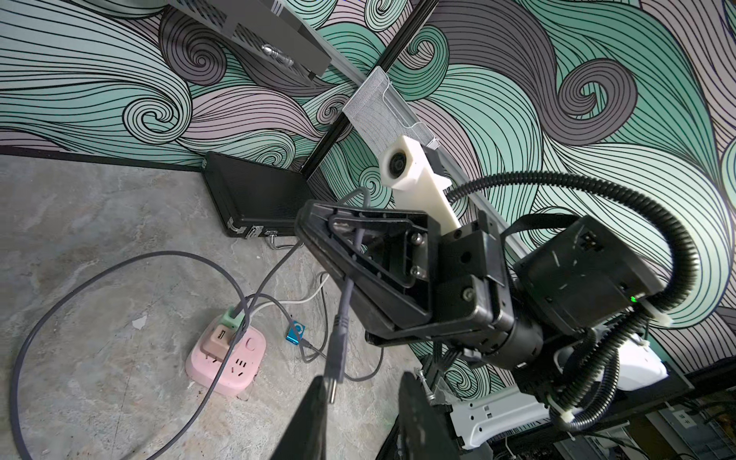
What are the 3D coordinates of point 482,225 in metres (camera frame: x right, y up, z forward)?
(0.069, 0.005, 0.148)

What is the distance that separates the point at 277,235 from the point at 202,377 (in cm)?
35.0

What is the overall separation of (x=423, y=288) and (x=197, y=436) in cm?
39.4

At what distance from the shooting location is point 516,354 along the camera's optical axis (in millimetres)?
169

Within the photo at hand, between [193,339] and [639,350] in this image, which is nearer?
[639,350]

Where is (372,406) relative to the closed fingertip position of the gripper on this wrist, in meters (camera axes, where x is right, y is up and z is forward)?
(0.019, -0.295, 0.458)

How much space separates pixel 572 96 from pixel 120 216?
956 millimetres

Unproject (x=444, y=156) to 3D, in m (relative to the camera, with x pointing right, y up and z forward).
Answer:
(0.228, 0.204, 0.718)

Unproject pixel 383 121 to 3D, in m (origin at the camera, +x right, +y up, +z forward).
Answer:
(0.058, 0.301, 0.730)

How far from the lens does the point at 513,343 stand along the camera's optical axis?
0.163 meters

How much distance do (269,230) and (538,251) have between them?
0.566 m

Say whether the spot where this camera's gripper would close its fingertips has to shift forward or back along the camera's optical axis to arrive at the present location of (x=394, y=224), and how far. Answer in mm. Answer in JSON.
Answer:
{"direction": "forward", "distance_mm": 55}

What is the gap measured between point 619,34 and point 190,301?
3.220ft

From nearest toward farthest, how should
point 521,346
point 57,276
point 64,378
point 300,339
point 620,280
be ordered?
point 620,280
point 521,346
point 64,378
point 57,276
point 300,339

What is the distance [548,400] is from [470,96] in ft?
2.310

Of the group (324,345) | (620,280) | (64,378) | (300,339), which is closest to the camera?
(620,280)

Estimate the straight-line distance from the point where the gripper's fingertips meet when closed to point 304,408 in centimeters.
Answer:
2.7

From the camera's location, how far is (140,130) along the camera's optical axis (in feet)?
1.719

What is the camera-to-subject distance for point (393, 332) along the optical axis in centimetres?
14.5

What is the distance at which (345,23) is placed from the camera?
61.8 cm

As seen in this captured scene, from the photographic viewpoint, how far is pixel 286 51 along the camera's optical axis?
41.4cm

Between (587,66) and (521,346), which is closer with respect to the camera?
(521,346)

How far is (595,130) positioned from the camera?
1.906 ft

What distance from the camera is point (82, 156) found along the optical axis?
470 millimetres

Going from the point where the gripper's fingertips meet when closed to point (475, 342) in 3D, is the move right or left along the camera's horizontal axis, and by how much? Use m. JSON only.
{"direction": "right", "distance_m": 0.072}

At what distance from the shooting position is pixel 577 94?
0.588 meters

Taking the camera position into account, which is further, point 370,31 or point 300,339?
point 370,31
